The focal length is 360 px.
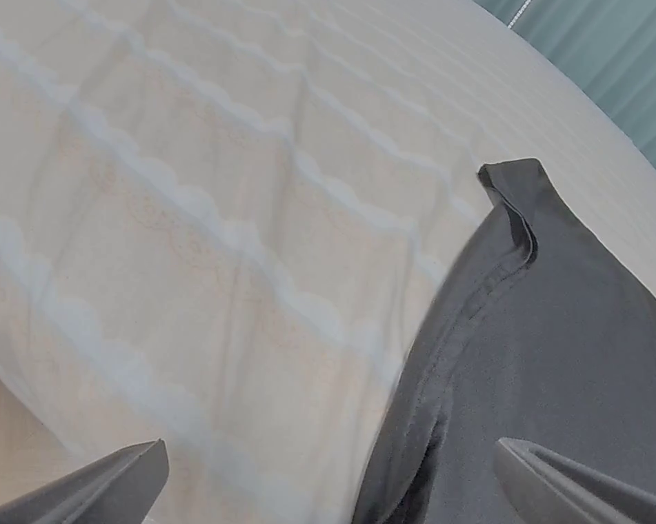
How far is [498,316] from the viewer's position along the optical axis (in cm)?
20.8

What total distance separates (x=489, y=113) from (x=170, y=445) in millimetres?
453

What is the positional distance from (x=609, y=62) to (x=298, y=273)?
66.19 inches

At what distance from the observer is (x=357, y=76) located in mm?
306

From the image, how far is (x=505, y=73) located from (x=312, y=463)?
0.692m

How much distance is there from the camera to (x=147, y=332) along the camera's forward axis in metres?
0.132

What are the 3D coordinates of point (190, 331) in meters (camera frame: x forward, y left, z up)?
(0.138, 0.056, -0.028)

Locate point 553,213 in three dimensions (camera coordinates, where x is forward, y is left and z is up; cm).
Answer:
(30.8, -21.7, 4.8)

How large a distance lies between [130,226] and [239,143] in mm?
82

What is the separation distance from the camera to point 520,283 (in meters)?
0.235

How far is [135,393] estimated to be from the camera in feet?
0.398

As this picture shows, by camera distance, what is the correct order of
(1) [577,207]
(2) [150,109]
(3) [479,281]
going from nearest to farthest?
(2) [150,109]
(3) [479,281]
(1) [577,207]

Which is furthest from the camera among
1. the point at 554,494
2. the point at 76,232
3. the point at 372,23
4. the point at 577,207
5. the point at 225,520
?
the point at 372,23

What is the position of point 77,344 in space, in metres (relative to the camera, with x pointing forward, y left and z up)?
(0.122, 0.099, -0.032)

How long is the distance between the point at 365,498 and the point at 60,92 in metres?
0.264

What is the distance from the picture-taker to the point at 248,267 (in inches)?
6.40

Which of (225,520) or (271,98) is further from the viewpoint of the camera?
(271,98)

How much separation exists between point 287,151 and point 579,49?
1.601 metres

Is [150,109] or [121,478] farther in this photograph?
[150,109]

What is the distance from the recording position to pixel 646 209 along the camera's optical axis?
1.834 feet

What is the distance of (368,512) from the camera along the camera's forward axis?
0.123m

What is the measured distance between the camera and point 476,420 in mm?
165

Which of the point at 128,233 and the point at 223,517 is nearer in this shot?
the point at 223,517
